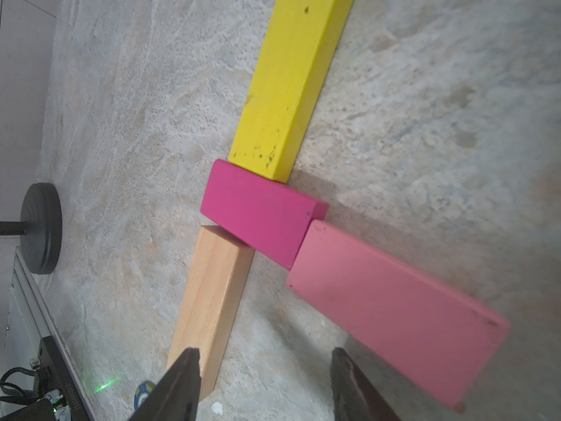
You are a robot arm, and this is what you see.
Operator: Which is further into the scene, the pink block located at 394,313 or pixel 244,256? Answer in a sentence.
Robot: Pixel 244,256, it's more distant.
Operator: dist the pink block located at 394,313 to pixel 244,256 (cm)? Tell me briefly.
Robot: About 6.9 cm.
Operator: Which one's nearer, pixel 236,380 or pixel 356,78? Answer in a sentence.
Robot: That's pixel 356,78.
